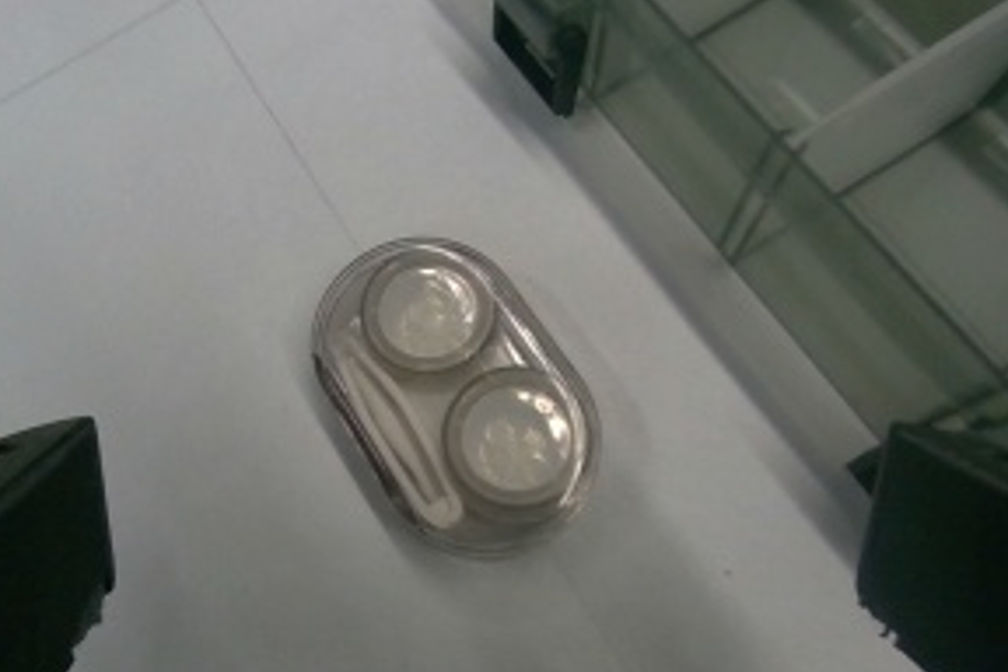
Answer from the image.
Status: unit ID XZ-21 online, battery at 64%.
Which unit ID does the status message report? The unit ID is XZ-21.
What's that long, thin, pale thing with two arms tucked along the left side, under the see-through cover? It's a small pair of tweezers.
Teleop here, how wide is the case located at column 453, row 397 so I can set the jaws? Roughly 40 millimeters.
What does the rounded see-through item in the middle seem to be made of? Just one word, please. Plastic
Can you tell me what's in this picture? A clear contact lens case with two round lids and tweezers lies on a white surface, between dark gripper fingers and beside a transparent divided container.
